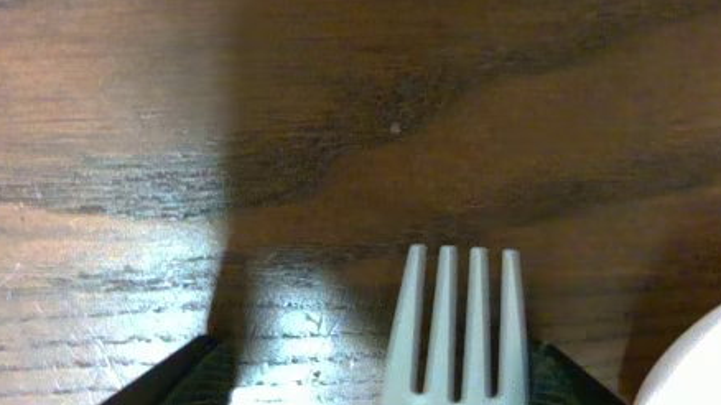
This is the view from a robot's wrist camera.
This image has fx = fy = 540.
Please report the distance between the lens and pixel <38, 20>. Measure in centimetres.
From where the picture was taken, pixel <38, 20> is about 8.1 cm away.
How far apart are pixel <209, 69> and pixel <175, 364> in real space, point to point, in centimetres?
distance from pixel <209, 69> to pixel <175, 364> is roughly 4.7 cm
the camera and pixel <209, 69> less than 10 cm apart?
yes
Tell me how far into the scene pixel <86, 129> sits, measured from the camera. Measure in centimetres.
The camera sees pixel <86, 129> at a depth of 8.6 cm.
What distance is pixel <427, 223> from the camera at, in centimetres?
Pixel <427, 223> has a depth from the camera of 8.9 cm.
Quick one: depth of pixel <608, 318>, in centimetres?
The distance from the camera to pixel <608, 318> is 9.3 cm.
